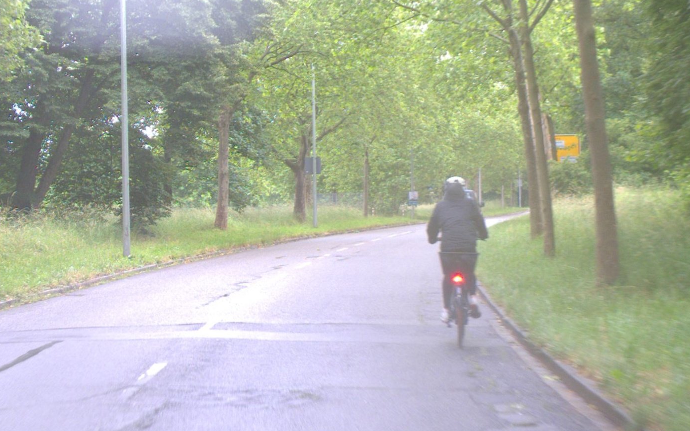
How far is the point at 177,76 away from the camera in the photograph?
49.2 m

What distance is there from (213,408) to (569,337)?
476 cm

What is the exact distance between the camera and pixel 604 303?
791 inches

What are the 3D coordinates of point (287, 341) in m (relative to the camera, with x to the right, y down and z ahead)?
(-0.62, 1.36, 18.39)

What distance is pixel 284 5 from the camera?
5127cm

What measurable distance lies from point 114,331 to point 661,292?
6774 millimetres

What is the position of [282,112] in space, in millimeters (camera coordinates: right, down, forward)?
(-2539, -4195, 69371)

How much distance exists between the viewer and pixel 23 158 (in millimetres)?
47977

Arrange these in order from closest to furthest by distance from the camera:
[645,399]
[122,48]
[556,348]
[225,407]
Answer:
[645,399] → [225,407] → [556,348] → [122,48]

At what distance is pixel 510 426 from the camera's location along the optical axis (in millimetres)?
12012

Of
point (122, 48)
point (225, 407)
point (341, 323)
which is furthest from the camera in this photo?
point (122, 48)

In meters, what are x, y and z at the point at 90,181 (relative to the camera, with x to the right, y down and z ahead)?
(-8.45, -1.13, 56.22)

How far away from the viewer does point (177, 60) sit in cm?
4939

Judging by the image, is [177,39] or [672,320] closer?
[672,320]

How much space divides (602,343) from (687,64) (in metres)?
18.8

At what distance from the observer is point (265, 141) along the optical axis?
7547 centimetres

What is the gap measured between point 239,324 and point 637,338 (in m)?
6.62

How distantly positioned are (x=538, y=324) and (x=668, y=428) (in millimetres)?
8334

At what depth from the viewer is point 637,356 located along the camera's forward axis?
1394cm

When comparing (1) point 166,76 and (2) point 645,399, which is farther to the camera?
(1) point 166,76

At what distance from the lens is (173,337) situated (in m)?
19.4

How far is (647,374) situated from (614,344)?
261cm

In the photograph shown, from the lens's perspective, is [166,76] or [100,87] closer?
[166,76]
